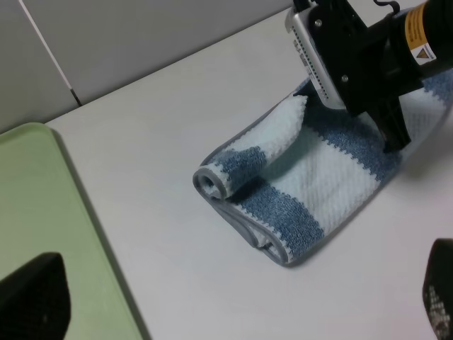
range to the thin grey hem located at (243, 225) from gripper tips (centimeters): 33
